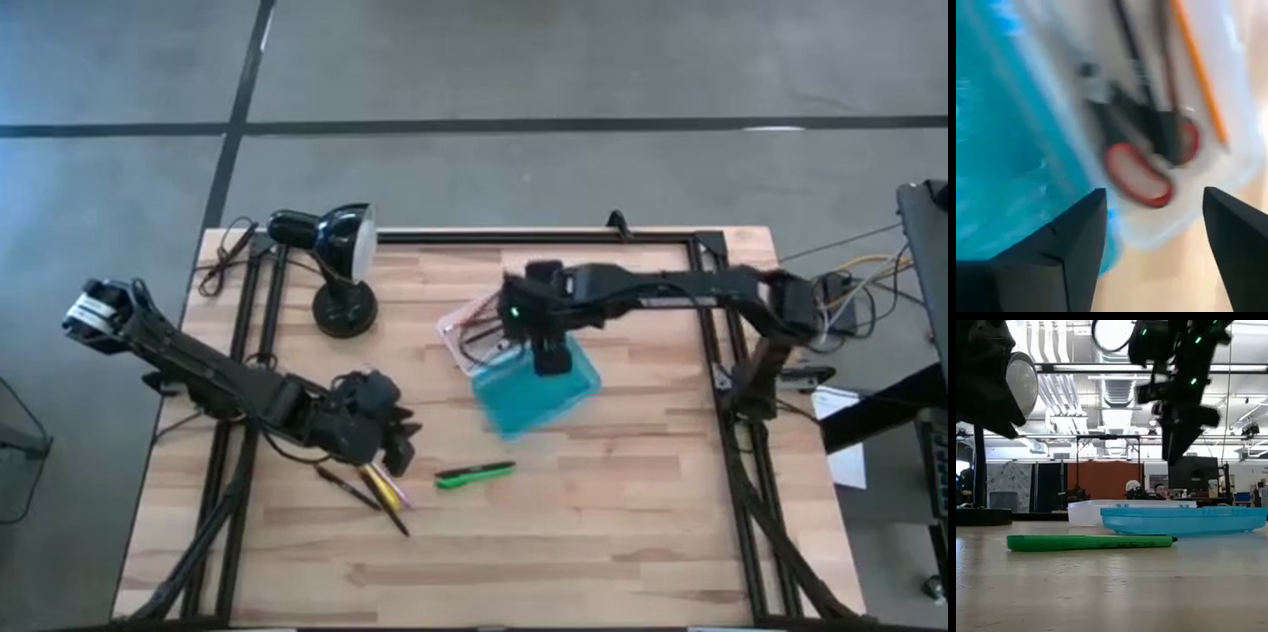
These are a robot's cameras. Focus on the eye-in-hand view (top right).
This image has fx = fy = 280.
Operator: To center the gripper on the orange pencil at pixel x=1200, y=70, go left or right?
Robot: right
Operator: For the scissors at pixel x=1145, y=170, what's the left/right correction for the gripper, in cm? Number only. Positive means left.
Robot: 0.4
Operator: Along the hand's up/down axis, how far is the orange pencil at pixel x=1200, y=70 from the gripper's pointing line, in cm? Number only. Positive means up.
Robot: 4.1
